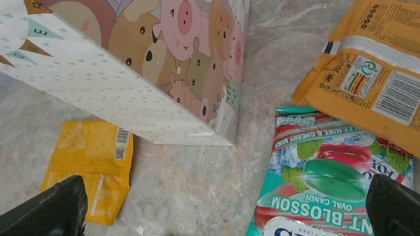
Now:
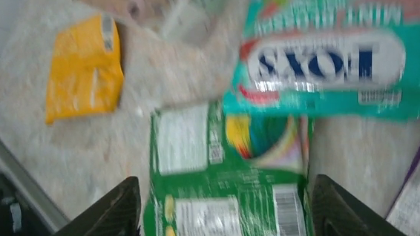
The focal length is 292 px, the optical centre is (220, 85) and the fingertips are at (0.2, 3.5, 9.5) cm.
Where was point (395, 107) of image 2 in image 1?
out of view
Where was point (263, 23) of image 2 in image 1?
[281, 201]
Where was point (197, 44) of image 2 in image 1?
[210, 181]
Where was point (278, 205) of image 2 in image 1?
out of view
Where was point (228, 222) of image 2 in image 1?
out of view
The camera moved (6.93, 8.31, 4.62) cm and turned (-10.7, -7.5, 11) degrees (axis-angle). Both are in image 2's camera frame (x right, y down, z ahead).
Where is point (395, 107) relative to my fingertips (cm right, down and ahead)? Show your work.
Match in image 1: out of view, so can't triangulate
Estimated depth ≈ 16.4 cm
Right of the camera = (x − centre x) × depth ÷ focal length = (395 − 220) × 16.4 ÷ 292 = 9.8 cm
Down from the camera = (y − centre y) × depth ÷ focal length = (107 − 85) × 16.4 ÷ 292 = 1.2 cm
From the fingertips = (right, down, depth) − fingertips = (9.8, 1.2, 16.4) − (0.2, 3.5, 9.5) = (9.6, -2.3, 6.9) cm
Is that point where the fingertips would close? no
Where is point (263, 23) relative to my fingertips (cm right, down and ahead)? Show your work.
Match in image 1: (281, 201)
Lens distortion: small
With the camera's turn undone = (281, 201) rotated by (10.7, 7.5, -11) degrees = (334, 128)
Parallax in y = 128 − 23 = 105 px
Pixels from centre = 128 − 85 = 43 px
Depth = (focal length × move down − pixels from centre × move ahead) ÷ parallax = (292 × 8.31 − 43 × 4.62) ÷ 105 = (2426.52 − 198.66) ÷ 105 = 2227.86 ÷ 105 = 21.2 cm
Right of the camera = (x − centre x) × depth ÷ focal length = (263 − 220) × 21.2 ÷ 292 = 3.1 cm
Down from the camera = (y − centre y) × depth ÷ focal length = (23 − 85) × 21.2 ÷ 292 = -4.5 cm
From the fingertips = (right, down, depth) − fingertips = (3.1, -4.5, 21.2) − (0.2, 3.5, 9.5) = (2.9, -8.0, 11.7) cm
Is that point where the fingertips would close? no
